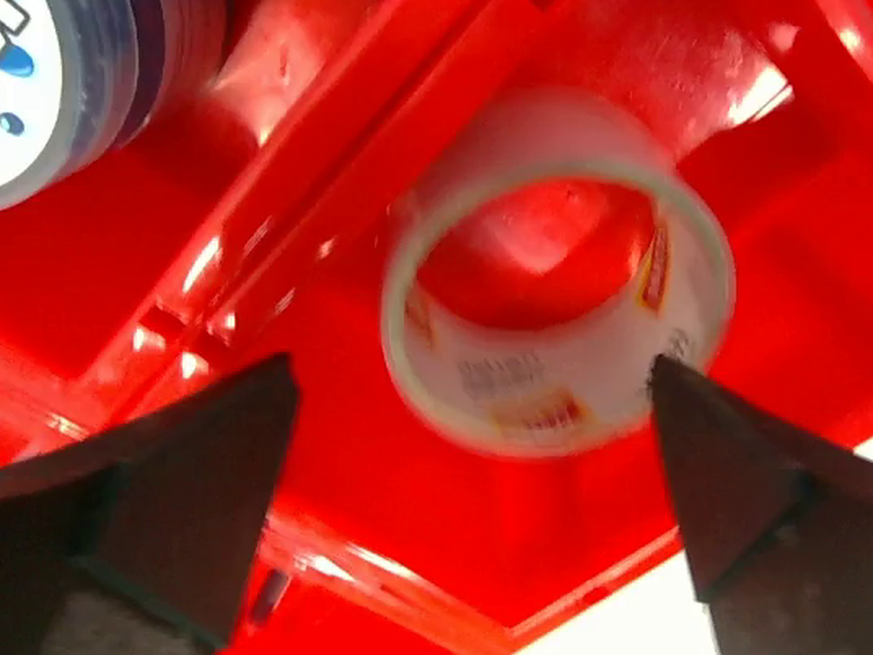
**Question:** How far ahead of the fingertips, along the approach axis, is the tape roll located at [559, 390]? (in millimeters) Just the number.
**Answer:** 11

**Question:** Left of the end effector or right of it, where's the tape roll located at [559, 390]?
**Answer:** right

